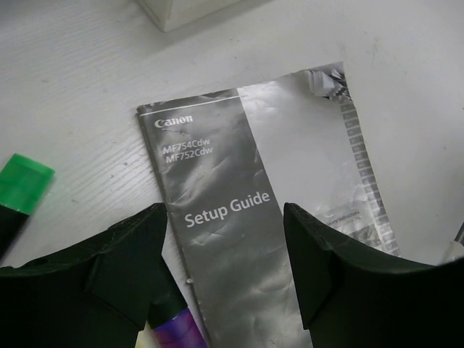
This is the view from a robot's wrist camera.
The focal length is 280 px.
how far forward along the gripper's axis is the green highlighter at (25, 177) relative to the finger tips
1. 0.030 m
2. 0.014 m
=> 1
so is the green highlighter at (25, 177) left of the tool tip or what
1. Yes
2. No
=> 1
